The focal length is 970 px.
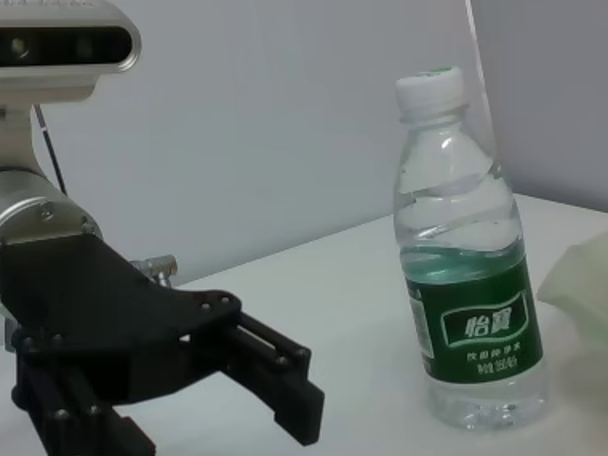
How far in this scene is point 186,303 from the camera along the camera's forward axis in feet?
1.181

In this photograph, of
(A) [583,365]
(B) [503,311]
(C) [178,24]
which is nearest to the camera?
(B) [503,311]

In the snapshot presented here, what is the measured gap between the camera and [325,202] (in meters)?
0.909

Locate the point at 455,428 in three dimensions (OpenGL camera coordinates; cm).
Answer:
(7.7, -10.2, -50.0)

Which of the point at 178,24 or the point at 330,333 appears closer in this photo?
the point at 330,333

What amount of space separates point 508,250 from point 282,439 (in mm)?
163

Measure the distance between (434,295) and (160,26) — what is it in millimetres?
448

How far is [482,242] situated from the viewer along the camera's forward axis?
1.511 ft

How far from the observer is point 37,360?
33.0cm

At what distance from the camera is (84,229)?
0.417 meters

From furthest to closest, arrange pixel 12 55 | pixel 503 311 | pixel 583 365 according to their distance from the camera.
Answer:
pixel 583 365, pixel 503 311, pixel 12 55

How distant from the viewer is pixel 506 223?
465mm

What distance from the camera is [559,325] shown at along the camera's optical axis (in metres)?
0.598

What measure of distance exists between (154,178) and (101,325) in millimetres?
518

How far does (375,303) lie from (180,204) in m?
0.237

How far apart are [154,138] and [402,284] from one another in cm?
26.2

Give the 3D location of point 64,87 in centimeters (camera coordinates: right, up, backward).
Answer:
(-10.1, 6.0, -40.6)

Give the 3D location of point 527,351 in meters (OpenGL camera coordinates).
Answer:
(0.108, -0.060, -0.479)

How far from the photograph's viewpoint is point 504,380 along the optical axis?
47.7 centimetres

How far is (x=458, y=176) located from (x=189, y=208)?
0.445 meters

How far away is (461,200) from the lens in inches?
18.04

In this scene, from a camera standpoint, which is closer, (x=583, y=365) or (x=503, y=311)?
(x=503, y=311)

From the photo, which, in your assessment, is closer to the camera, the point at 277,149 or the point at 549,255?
the point at 549,255
